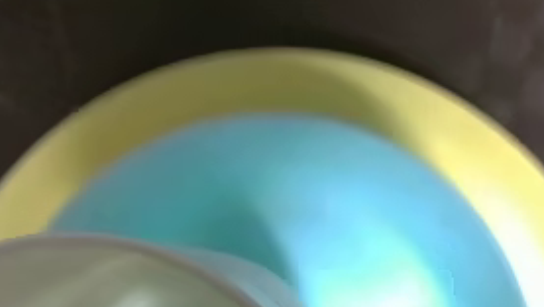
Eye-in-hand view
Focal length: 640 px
Please tell me the depth of the spot at (183, 199) as seen from the camera.

~186 millimetres.

depth from camera for the spot at (436, 241)

~176 millimetres.

How long would a straight line from the spot at (436, 241) to the spot at (456, 302) be?

~18 millimetres.

Tell me how far into the scene the spot at (279, 132) sits, measured from the camera.

~182 millimetres.

In the actual world, the spot at (370, 105) is how far from the spot at (279, 132)?

~26 millimetres.

how far apart the spot at (405, 18) and the spot at (183, 199)

~86 millimetres.

